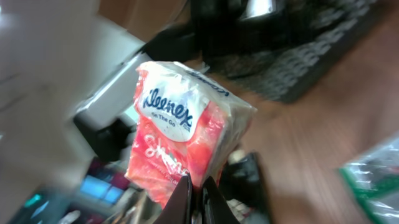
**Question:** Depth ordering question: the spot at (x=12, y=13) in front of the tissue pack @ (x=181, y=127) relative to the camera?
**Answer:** No.

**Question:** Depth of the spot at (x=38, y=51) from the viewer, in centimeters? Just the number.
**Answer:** 308.3

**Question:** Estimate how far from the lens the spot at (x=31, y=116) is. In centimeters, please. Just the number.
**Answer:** 362.1

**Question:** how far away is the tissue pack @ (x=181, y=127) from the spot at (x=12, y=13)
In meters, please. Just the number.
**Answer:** 4.044

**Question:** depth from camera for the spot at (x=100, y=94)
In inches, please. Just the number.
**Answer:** 13.5

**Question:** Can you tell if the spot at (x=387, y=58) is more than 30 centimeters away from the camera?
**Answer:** Yes.

